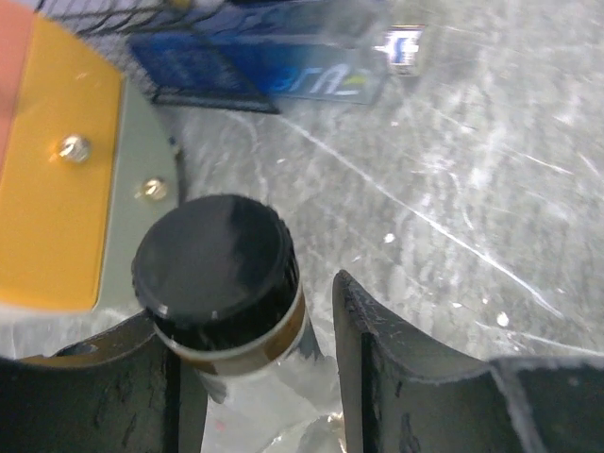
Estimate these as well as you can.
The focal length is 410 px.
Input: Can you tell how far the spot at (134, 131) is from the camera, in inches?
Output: 14.3
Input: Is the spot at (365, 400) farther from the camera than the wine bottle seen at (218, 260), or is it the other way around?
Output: wine bottle seen at (218, 260)
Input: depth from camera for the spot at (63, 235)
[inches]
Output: 11.2
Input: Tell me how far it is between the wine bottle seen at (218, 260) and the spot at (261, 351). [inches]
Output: 1.0
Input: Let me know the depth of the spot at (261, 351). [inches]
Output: 4.0
